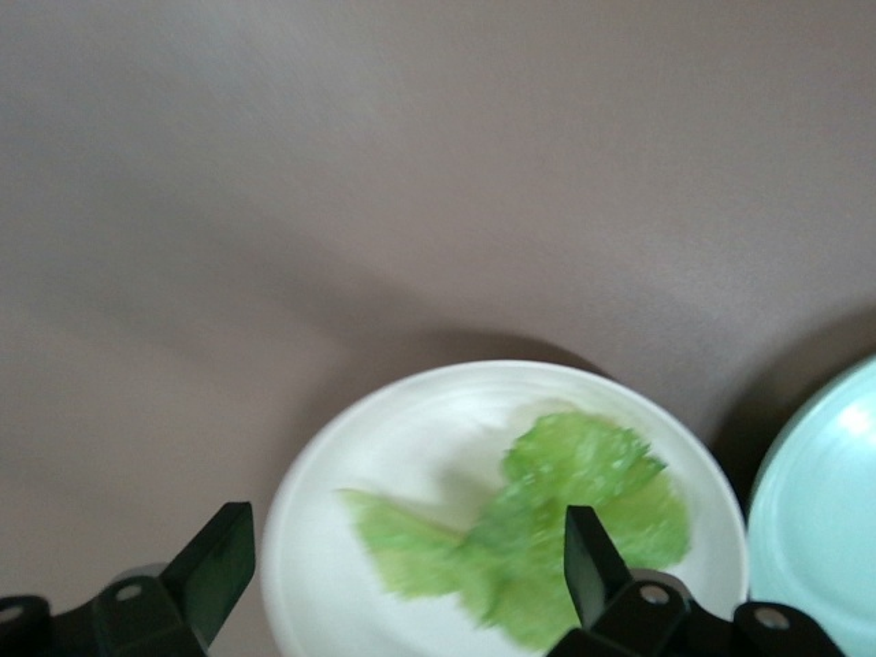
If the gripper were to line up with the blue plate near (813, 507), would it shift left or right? Right
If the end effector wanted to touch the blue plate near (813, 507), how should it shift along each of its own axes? Right: 7.2 inches / down: 1.0 inches / forward: 3.1 inches
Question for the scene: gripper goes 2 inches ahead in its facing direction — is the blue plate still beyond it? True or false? True
